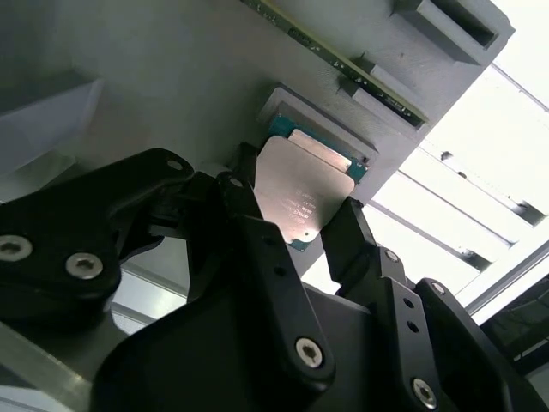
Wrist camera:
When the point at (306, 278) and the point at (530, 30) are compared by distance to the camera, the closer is the point at (530, 30).
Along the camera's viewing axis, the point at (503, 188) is one hundred eighty-six millimetres out.
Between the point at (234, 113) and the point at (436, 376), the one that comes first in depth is the point at (436, 376).
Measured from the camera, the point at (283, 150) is one hundred thirty-five millimetres away.
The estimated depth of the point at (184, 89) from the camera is one hundred fifty-four millimetres.
